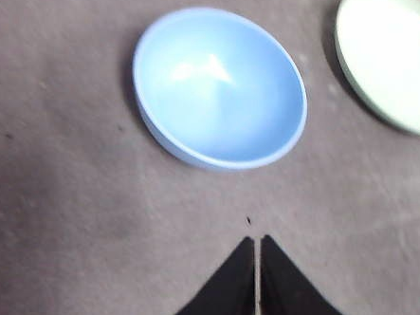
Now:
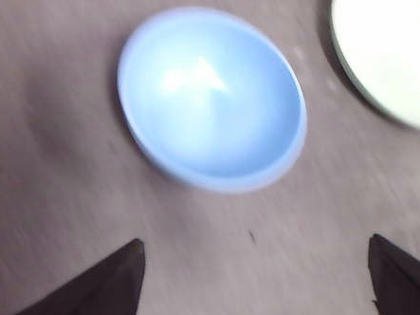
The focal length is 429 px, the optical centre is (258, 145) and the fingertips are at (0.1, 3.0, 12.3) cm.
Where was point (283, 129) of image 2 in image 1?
[286, 122]
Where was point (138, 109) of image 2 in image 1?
[149, 93]
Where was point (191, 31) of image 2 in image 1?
[204, 27]
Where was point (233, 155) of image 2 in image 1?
[236, 142]
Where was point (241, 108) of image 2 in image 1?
[246, 100]
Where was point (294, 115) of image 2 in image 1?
[297, 110]
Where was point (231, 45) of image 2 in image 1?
[240, 42]
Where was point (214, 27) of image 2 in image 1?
[225, 25]
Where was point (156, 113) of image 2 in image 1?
[166, 98]
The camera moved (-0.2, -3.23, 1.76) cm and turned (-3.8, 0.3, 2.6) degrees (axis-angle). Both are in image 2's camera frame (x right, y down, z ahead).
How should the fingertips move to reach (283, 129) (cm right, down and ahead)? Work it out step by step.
Same point in image 1: (286, 122)
Lens distortion: small
With the camera's turn undone = (286, 122) rotated by (3.8, -0.3, -2.6) degrees = (282, 92)
Shift in y = 92 − 129 = -37 px
Pixels from centre = 92 − 145 = -53 px
Depth = (focal length × move down − pixels from centre × move ahead) / shift = (429 × (-3.23) − (-53) × 1.76) / (-37) = (-1385.67 − (-93.28)) / (-37) = -1292.39 / (-37) = 34.9 cm
Right of the camera = (x − centre x) × depth / focal length = (283 − 258) × 34.9 / 429 = 2.0 cm
Down from the camera = (y − centre y) × depth / focal length = (129 − 145) × 34.9 / 429 = -1.3 cm
From the fingertips = (right, down, depth) − fingertips = (2.0, -1.3, 34.9) − (0.1, 3.0, 12.3) = (1.9, -4.3, 22.6) cm
If I closed now, would that point be between the fingertips? no
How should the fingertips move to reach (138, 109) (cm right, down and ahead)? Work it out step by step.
Same point in image 1: (149, 93)
Lens distortion: small
With the camera's turn undone = (149, 93) rotated by (3.8, -0.3, -2.6) degrees = (143, 69)
Shift in y = 69 − 109 = -40 px
Pixels from centre = 69 − 145 = -76 px
Depth = (focal length × move down − pixels from centre × move ahead) / shift = (429 × (-3.23) − (-76) × 1.76) / (-40) = (-1385.67 − (-133.76)) / (-40) = -1251.91 / (-40) = 31.3 cm
Right of the camera = (x − centre x) × depth / focal length = (138 − 258) × 31.3 / 429 = -8.8 cm
Down from the camera = (y − centre y) × depth / focal length = (109 − 145) × 31.3 / 429 = -2.6 cm
From the fingertips = (right, down, depth) − fingertips = (-8.8, -2.6, 31.3) − (0.1, 3.0, 12.3) = (-8.9, -5.6, 19.0) cm
If I closed now, would that point be between the fingertips? no
